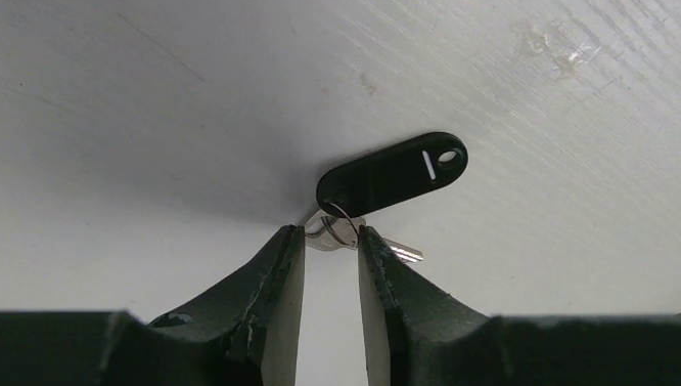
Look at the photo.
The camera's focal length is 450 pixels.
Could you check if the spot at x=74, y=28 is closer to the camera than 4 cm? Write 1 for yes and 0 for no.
0
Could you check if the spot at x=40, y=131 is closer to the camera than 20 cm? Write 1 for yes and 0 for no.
1
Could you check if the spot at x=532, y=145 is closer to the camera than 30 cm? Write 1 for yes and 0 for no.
1
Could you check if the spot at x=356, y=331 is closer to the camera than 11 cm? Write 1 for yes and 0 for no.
0
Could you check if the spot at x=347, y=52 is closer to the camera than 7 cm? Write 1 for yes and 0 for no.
0
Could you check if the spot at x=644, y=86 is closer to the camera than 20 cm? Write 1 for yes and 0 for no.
1
